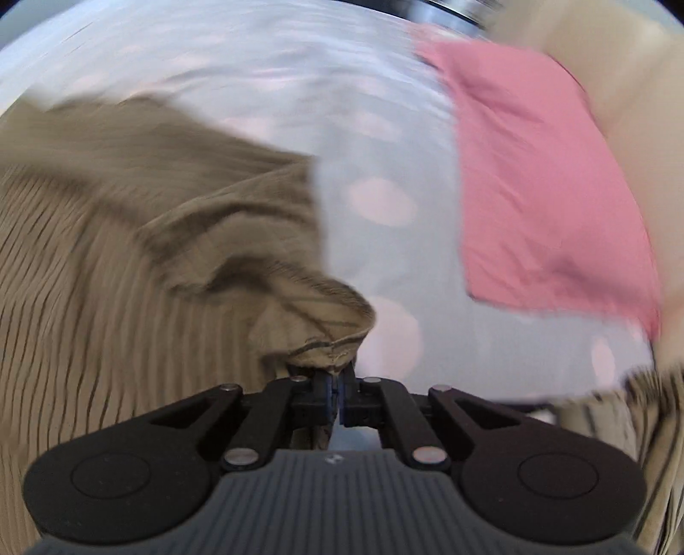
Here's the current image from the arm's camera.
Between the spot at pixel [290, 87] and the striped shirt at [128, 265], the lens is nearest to the striped shirt at [128, 265].
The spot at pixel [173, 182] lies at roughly 22.6 cm from the camera.
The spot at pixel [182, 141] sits 25.0 cm from the camera.
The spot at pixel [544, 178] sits 33.6 cm from the camera.
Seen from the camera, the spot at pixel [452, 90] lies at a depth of 50.3 cm.
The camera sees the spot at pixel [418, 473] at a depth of 5.0 cm.
